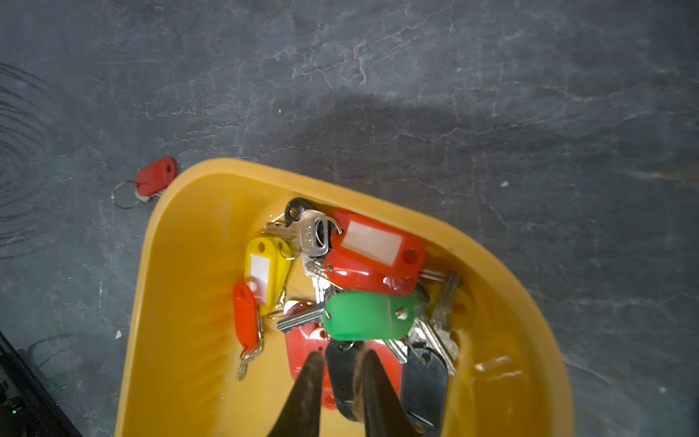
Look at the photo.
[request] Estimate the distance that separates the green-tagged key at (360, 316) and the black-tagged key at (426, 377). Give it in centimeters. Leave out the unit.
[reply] 4.4
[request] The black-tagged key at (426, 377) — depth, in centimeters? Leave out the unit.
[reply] 12.3
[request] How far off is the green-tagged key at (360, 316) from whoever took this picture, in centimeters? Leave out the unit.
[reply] 12.4
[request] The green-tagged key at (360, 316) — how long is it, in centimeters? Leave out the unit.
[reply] 4.9
